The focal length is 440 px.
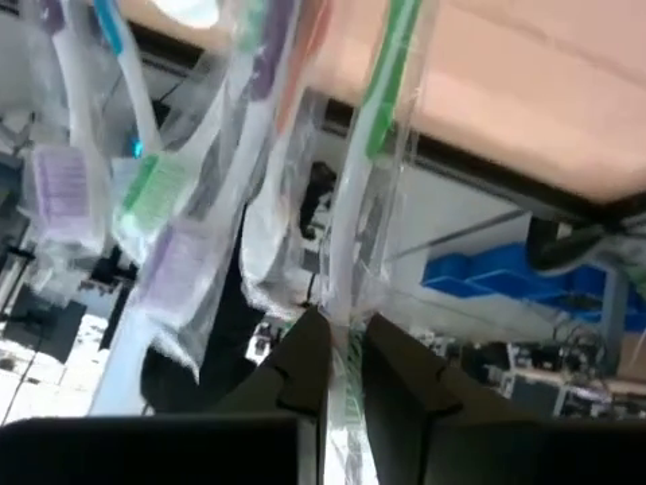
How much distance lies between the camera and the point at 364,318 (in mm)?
95

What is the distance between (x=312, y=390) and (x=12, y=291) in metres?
3.10

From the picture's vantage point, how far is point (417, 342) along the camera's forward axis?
0.09 m

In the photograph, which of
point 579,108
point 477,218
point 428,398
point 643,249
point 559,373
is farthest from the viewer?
point 477,218

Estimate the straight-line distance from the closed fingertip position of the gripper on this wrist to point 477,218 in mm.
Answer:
2688

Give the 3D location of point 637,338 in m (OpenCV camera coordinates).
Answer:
(1.754, 0.539, 2.509)

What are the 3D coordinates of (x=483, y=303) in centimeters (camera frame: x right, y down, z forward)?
(147.4, 56.5, 408.8)

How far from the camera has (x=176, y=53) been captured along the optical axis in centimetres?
29.5

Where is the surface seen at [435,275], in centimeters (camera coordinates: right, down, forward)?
(88.2, 26.1, 350.1)

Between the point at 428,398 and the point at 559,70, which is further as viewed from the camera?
the point at 559,70

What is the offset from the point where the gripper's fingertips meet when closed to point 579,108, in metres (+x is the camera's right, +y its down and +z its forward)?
(0.140, -0.096, 0.143)

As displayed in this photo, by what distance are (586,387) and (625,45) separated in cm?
243.7

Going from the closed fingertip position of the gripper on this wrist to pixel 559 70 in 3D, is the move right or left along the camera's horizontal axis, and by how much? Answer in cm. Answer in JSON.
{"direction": "right", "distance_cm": 11.7}

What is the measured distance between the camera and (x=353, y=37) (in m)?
0.25

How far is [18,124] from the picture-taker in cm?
304.2

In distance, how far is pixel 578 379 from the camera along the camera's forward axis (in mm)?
2247

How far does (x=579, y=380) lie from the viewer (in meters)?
2.23

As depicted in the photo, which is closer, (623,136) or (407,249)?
(623,136)

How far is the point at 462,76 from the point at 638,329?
2.92 meters

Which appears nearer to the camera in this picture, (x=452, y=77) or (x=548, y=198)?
(x=452, y=77)

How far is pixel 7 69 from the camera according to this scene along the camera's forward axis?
230.8 cm

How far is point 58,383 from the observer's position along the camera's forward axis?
3487mm

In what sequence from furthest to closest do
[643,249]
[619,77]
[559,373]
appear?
[559,373], [643,249], [619,77]

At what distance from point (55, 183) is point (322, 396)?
10.3 cm

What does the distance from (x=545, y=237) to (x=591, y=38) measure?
22.6 cm

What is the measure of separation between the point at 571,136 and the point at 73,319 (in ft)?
9.19

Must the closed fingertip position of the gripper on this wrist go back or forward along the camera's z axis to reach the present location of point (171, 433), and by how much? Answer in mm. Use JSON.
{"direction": "back", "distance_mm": 75}
